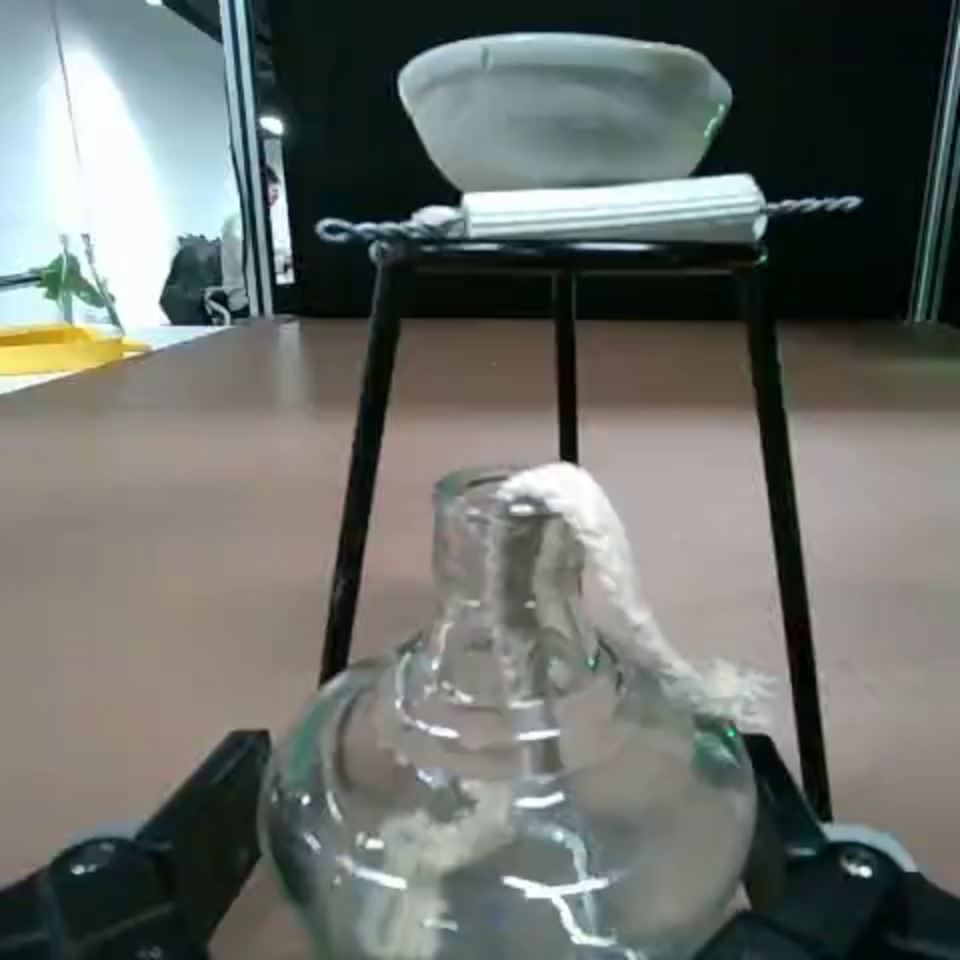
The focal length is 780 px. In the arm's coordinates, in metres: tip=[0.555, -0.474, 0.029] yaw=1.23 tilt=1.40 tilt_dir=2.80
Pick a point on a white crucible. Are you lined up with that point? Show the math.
White crucible: pixel (565, 111)
Where the gripper would land if it went straight down: (506, 742)
Gap right in the image ≈ 0.013 m
Gap up in the image ≈ 0.007 m
Image right, in the arm's axes = (cos(yaw), sin(yaw)) = (cos(1.23), sin(1.23)) = (0.334, 0.942)
Image up, in the arm's axes = (-sin(yaw), cos(yaw)) = (-0.942, 0.334)
Move = gap right × image right + gap up × image up = 0.013 × (0.334, 0.942) + 0.007 × (-0.942, 0.334) = (-0.002, 0.015) m
Target = tip + move = (0.555, -0.474) + (-0.002, 0.015) = (0.553, -0.459) m
Length of the move = √((-0.002)² + 0.015²) = 0.015 m
Lined up (within 0.02 m)? 0.015 < 0.02, so yes
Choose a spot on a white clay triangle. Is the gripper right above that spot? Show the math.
White clay triangle: pixel (615, 205)
Where the gripper would land if it went straight down: (506, 742)
Gap right in the image ≈ 0.021 m
Gap up in the image ≈ 0.010 m
Image right, in the arm's axes = (cos(yaw), sin(yaw)) = (cos(1.23), sin(1.23)) = (0.334, 0.942)
Image up, in the arm's axes = (-sin(yaw), cos(yaw)) = (-0.942, 0.334)
Move = gap right × image right + gap up × image up = 0.021 × (0.334, 0.942) + 0.010 × (-0.942, 0.334) = (-0.002, 0.023) m
Target = tip + move = (0.555, -0.474) + (-0.002, 0.023) = (0.553, -0.451) m
Length of the move = √((-0.002)² + 0.023²) = 0.023 m
Lined up (within 0.02 m)? 0.023 ≥ 0.02, so no
